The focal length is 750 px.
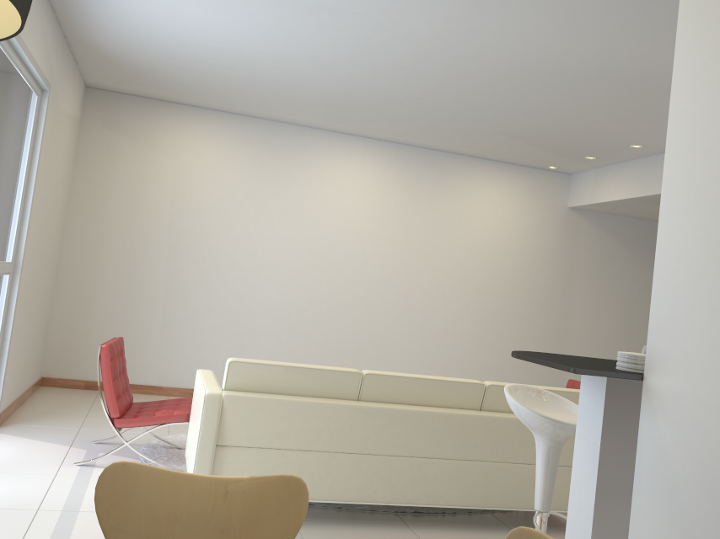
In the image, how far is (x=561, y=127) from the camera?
23.5 feet

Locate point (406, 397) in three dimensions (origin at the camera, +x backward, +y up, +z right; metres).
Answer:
(-4.47, -0.76, 0.28)

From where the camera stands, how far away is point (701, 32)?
8.17 ft

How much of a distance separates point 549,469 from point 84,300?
5900mm

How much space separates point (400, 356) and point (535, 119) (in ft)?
10.9

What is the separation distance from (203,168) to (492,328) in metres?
3.94

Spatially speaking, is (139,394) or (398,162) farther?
(398,162)

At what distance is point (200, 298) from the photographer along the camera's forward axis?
8.29 m

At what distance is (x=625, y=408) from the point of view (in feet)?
10.1

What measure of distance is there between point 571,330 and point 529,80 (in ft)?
14.8

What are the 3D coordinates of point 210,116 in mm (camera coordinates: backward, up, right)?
(-8312, 1708, -1668)

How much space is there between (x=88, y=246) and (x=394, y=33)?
4458 mm

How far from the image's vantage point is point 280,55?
19.7 feet

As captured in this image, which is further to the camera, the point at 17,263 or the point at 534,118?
the point at 534,118

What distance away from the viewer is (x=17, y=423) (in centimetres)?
611

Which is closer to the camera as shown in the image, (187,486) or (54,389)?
(187,486)

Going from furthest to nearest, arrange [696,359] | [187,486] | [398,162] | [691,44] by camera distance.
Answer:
[398,162], [691,44], [696,359], [187,486]

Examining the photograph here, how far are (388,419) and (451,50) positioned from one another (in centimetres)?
270

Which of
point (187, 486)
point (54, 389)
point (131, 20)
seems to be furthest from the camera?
point (54, 389)

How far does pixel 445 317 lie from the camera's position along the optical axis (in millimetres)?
9024

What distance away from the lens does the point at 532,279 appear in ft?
30.6

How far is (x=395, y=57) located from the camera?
5.67m

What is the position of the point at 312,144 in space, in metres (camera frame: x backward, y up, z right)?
(-8.60, 1.45, -0.55)
